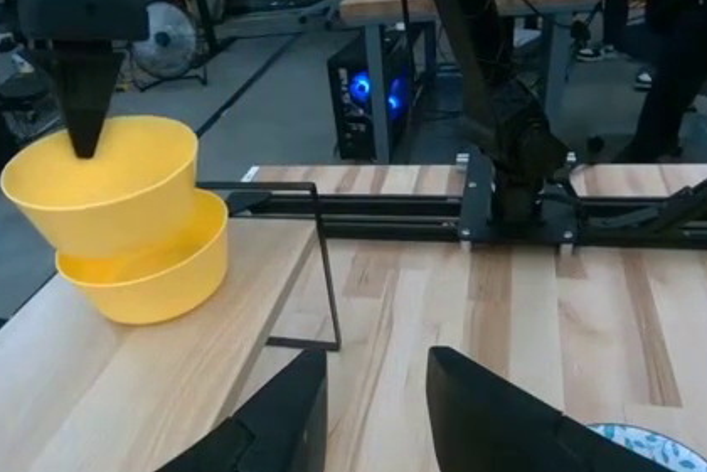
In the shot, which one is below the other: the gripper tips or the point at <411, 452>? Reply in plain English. In the shot, the point at <411, 452> is below the gripper tips.
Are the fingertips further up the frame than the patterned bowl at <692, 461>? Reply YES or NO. YES.
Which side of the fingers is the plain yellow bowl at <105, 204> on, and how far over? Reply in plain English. Roughly 13.5 cm left for the plain yellow bowl at <105, 204>.
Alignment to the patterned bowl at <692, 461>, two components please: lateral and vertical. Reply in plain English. Jog 21.6 cm right and 16.8 cm down.
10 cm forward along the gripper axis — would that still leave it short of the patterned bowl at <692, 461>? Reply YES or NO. YES
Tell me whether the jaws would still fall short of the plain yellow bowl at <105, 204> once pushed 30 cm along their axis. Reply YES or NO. NO
